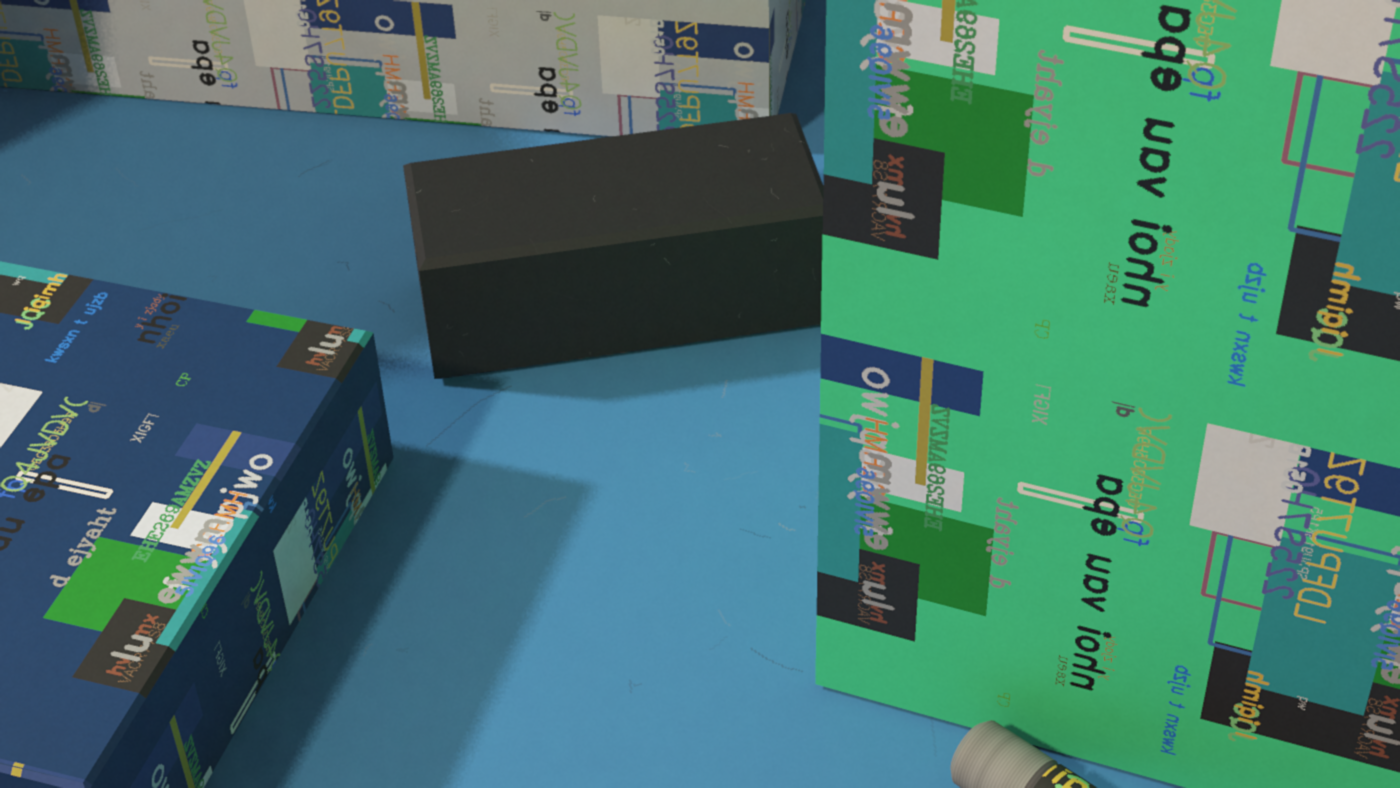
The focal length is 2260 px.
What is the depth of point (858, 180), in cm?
25.2
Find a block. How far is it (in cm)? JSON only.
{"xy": [617, 244], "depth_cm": 34.9}
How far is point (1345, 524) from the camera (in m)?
0.259
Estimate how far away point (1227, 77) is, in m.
0.226
